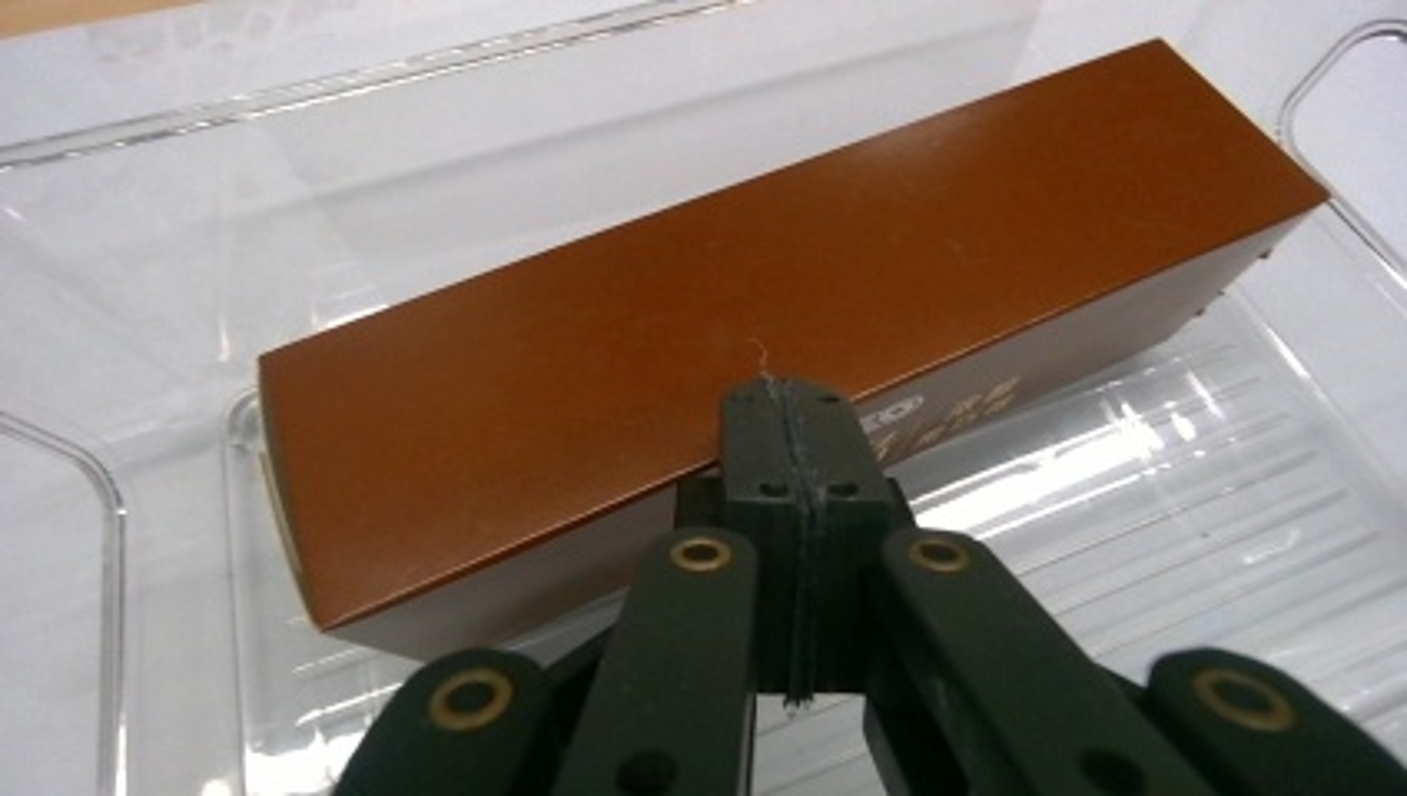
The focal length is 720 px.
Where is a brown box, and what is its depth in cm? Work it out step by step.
Pixel: (764, 316)
Edge pixels: (279, 533), (1295, 169)
Apparent size = √((1295 - 279)² + (533 - 169)²) = 1079 px
True size ≈ 17.7 cm
Distance from the camera = focal length · true size / apparent size = 720 · 17.7 / 1079 = 11.8 cm
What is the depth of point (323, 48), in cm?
23.5
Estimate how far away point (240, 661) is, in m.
0.150
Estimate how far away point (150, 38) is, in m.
0.238
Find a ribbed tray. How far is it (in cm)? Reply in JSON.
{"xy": [1163, 449], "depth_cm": 17.1}
